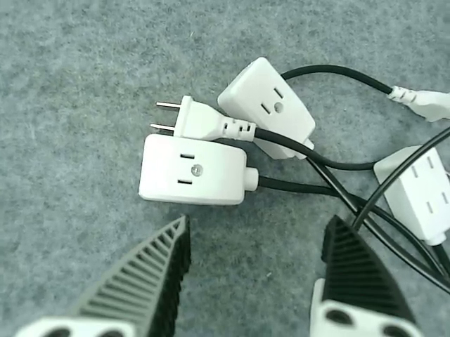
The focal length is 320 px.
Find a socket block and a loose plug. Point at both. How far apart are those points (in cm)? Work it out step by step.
Socket block: pixel (193, 170), depth ≈ 14.9 cm
Loose plug: pixel (193, 119), depth ≈ 15.7 cm
Difference in the image plane ≈ 2.5 cm
Depth difference = 15.7 − 14.9 = 0.8 cm
Straight-line distance = √(difference in the image plane² + depth difference²) = √(2.5² + 0.8²) = 2.6 cm
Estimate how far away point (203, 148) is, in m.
0.151
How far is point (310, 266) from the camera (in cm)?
17.1
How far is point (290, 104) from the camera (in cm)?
16.7
